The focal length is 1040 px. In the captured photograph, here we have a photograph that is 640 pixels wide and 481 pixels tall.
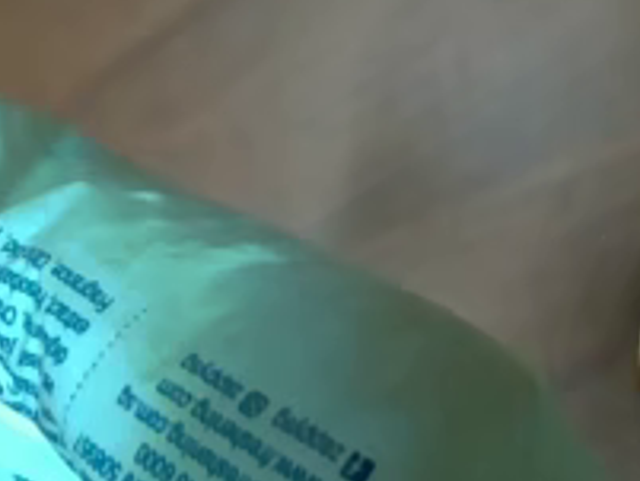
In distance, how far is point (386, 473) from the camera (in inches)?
2.77

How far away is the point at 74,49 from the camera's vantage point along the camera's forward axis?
418 millimetres

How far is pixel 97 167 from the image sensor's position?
9.8cm

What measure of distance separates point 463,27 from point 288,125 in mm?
77

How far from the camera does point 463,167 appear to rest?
391mm

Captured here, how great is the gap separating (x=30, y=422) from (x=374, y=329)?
3.4 cm

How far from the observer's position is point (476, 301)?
392mm

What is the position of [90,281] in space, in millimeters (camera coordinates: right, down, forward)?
(-19, 3, 85)

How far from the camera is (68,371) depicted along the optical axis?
0.083m

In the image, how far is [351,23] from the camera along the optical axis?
1.299 feet

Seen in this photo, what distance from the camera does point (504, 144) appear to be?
1.272ft

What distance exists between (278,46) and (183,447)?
1.114 ft

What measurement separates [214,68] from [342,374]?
1.128 ft

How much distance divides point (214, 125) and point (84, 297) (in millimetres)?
328

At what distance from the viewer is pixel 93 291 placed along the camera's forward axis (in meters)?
0.085

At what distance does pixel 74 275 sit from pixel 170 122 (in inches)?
13.05

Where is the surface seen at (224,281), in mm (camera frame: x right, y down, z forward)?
(-8, 3, 83)

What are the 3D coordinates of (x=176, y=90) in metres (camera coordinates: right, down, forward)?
(-0.057, -0.060, 0.411)
